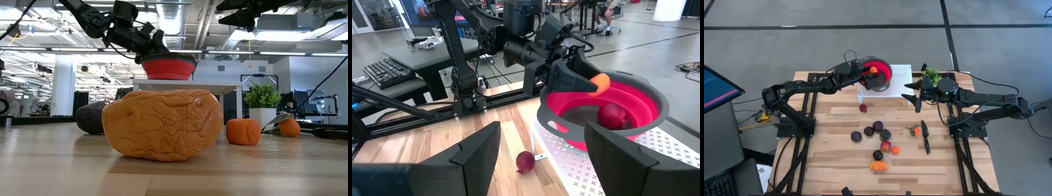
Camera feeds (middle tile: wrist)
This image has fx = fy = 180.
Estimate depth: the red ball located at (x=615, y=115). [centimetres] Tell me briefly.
About 32.9 centimetres.

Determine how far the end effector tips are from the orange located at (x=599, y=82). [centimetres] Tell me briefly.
roughly 23.3 centimetres

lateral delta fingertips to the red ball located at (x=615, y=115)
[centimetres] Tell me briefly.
About 15.6 centimetres right.

